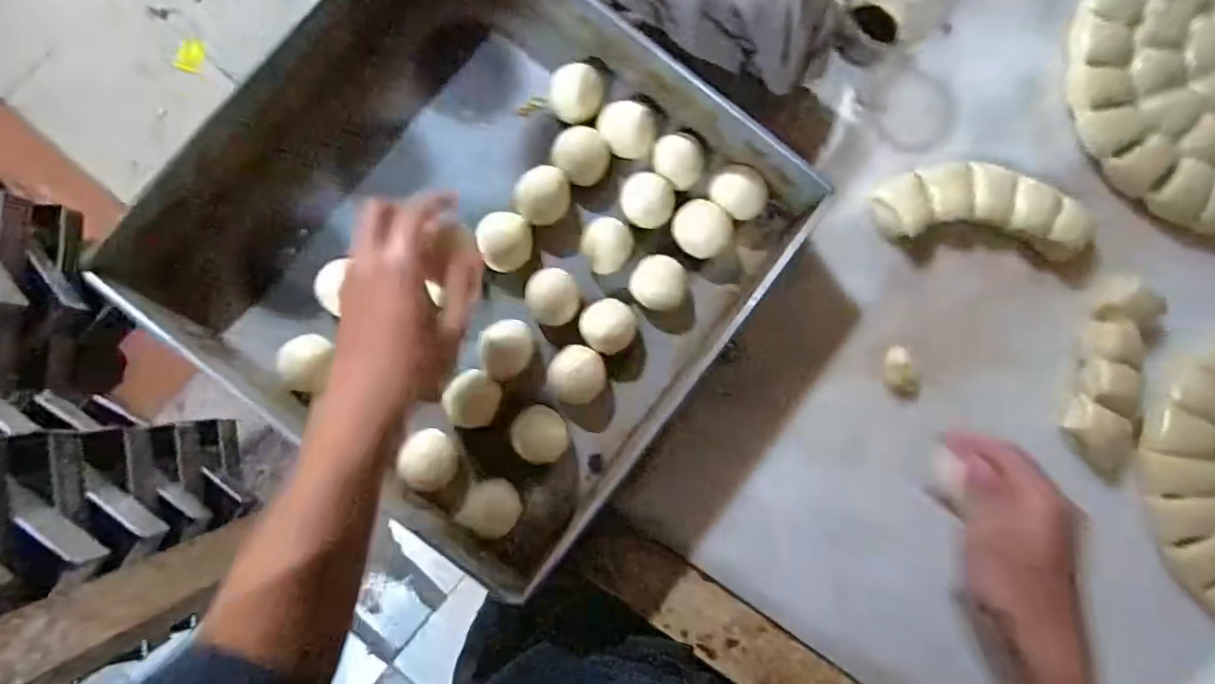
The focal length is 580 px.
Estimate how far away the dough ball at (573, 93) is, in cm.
51.5
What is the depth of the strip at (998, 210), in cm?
53.3
